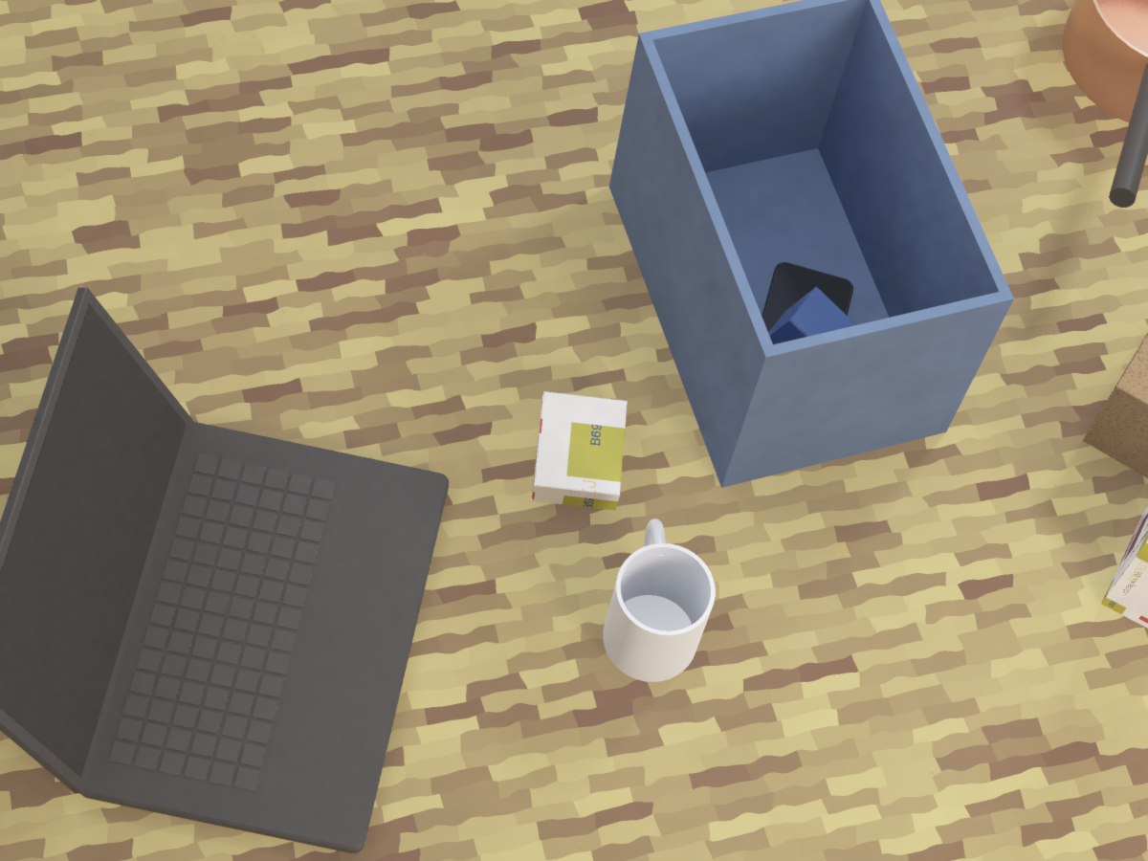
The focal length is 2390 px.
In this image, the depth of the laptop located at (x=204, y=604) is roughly 1.8 m.
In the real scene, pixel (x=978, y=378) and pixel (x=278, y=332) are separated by 0.6 m, point to point.
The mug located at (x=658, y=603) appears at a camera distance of 1.9 m.
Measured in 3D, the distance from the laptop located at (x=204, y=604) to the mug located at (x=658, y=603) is 0.4 m.
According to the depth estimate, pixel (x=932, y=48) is 2.2 m from the camera.
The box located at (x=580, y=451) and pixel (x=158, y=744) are 0.4 m apart.
